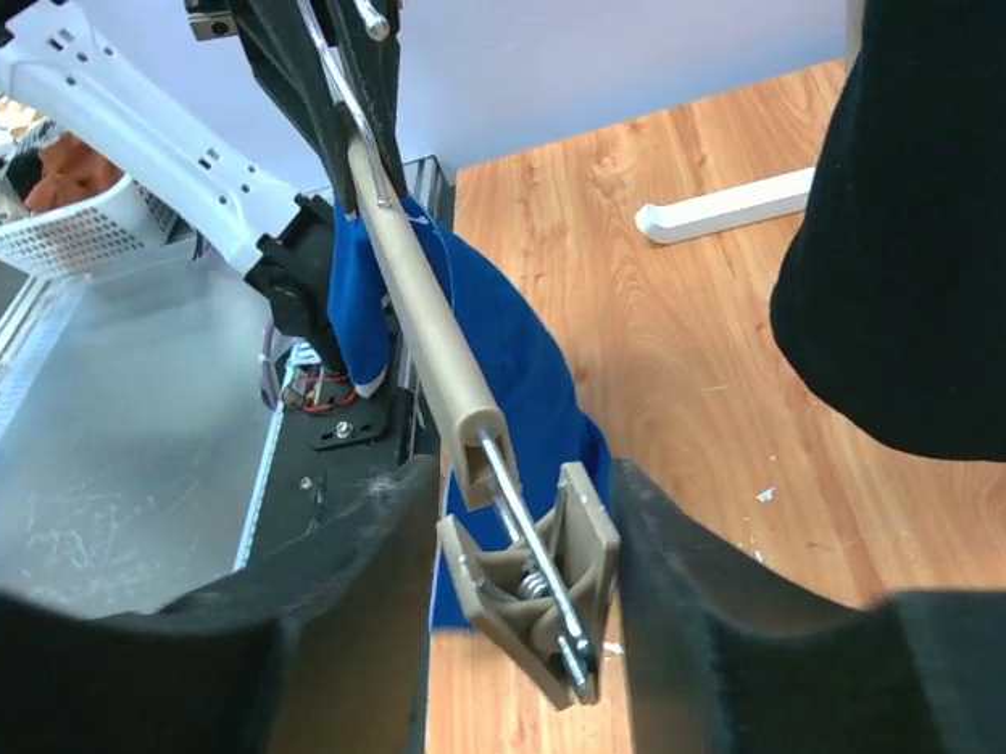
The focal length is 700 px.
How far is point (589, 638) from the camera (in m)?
0.12
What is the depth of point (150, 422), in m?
0.66
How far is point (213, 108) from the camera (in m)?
0.76
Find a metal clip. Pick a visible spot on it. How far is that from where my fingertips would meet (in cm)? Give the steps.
Where the fingertips would meet: pixel (525, 474), depth ≈ 14.9 cm
Metal clip: pixel (542, 619), depth ≈ 11.9 cm
Ahead = object depth - fingertip depth = 11.9 - 14.9 = -3.0 cm
Right of the fingertips ≈ 0.4 cm
Down from the fingertips ≈ 2.1 cm
Straight-line distance = √(ahead² + right² + down²) = √((-3.0)² + 0.4² + 2.1²) = 3.7 cm
